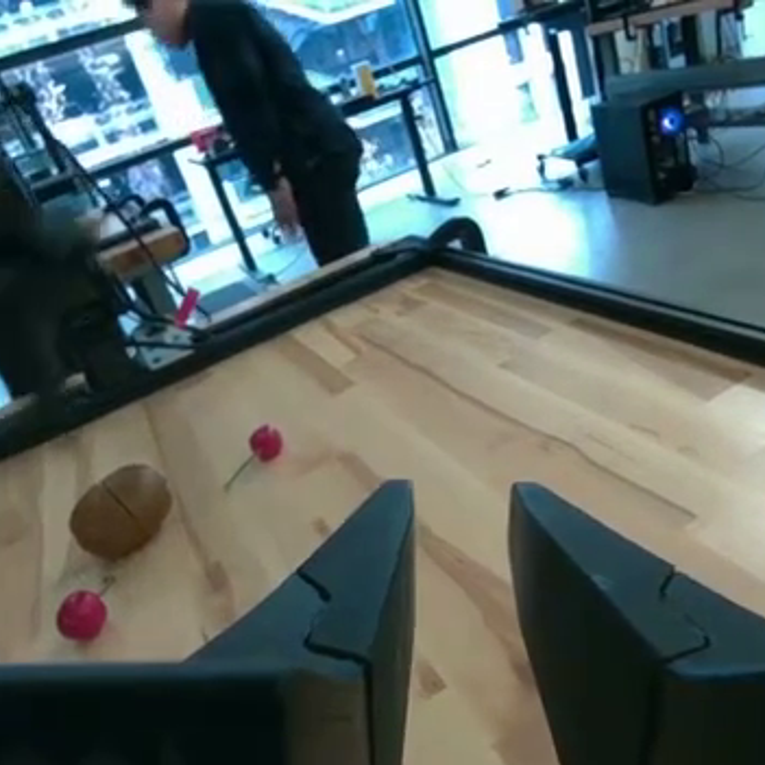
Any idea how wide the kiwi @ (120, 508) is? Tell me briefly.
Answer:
Somewhere near 6.7 centimetres.
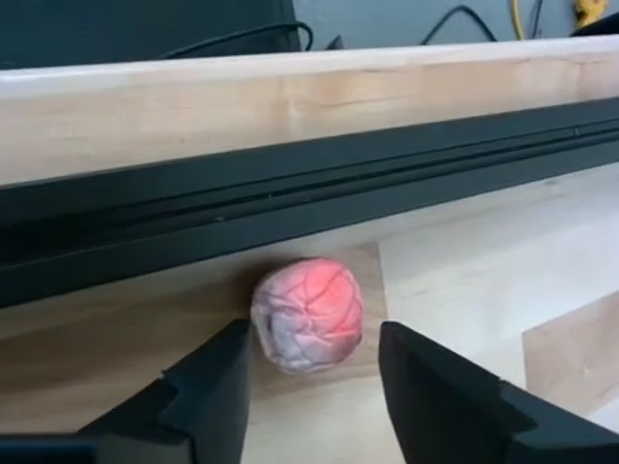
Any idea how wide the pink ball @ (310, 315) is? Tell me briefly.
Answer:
Somewhere near 2.6 centimetres.
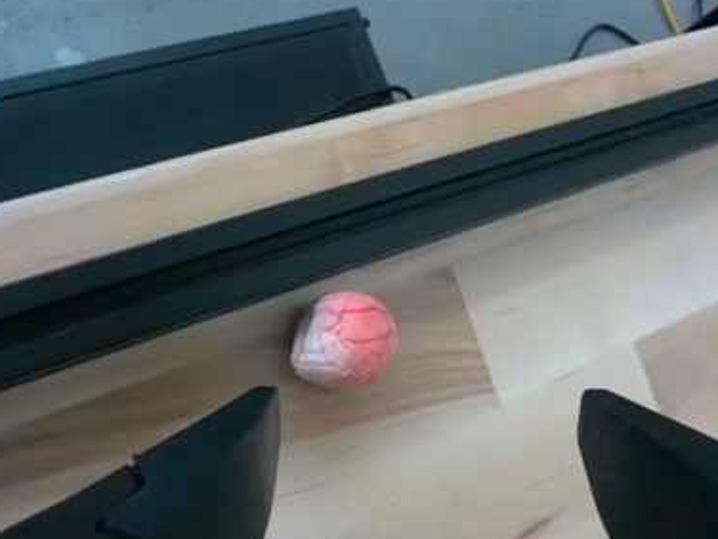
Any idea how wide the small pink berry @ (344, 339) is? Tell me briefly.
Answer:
Somewhere near 2.6 centimetres.
